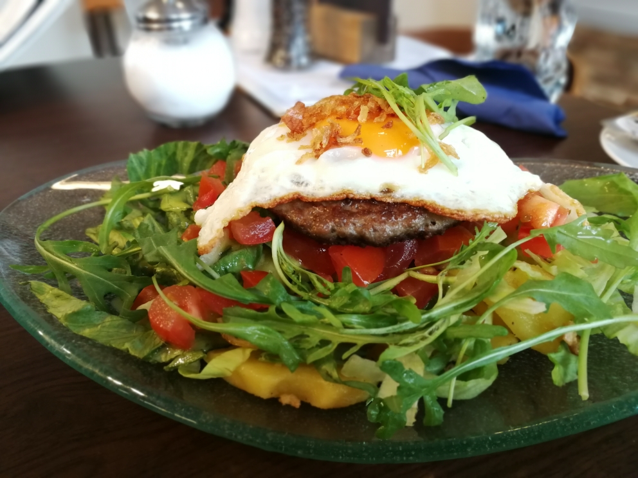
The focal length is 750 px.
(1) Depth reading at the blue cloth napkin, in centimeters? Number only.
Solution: 49.5
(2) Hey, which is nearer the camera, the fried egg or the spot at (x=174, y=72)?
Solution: fried egg
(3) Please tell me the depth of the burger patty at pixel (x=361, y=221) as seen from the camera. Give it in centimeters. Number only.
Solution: 26.4
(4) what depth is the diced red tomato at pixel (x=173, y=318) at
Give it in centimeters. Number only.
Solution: 24.3
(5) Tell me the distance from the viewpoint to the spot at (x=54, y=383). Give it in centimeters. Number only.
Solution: 25.1
